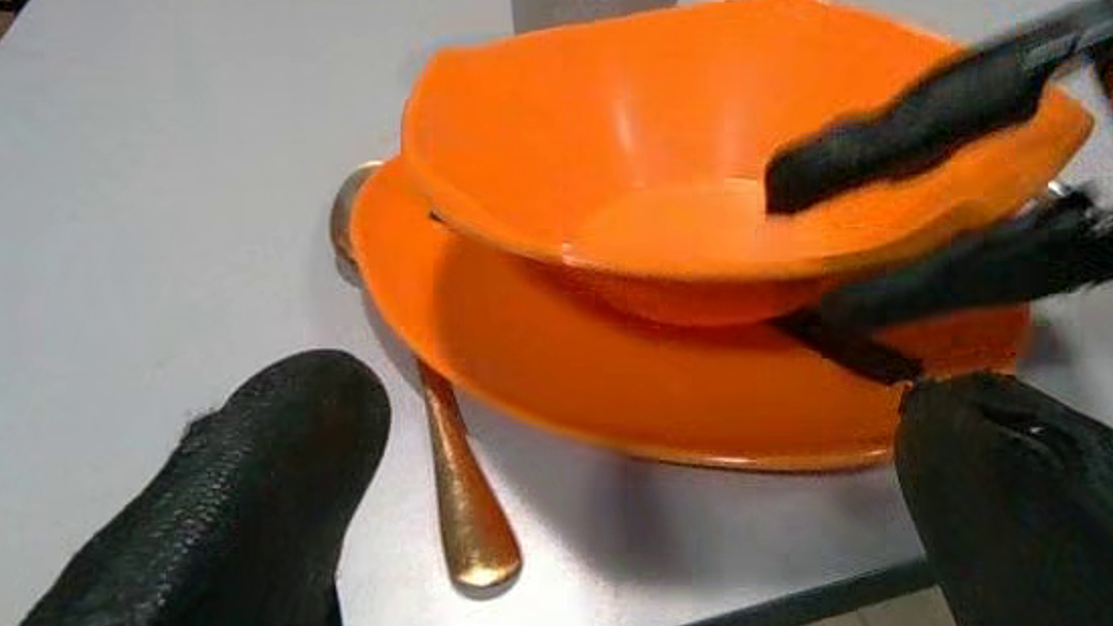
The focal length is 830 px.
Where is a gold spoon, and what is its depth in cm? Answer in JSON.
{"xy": [452, 471], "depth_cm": 22.4}
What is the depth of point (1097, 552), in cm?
6.5
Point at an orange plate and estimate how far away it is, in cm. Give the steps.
Pixel: (583, 349)
Edges: (352, 244), (854, 465)
Size in pixels = √((854 − 352)² + (465 − 244)²) = 548 px
True size ≈ 16.2 cm
Distance from the camera = focal length × true size / size in pixels = 830 × 16.2 / 548 = 24.5 cm
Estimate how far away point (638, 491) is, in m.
0.218
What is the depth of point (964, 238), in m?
0.192
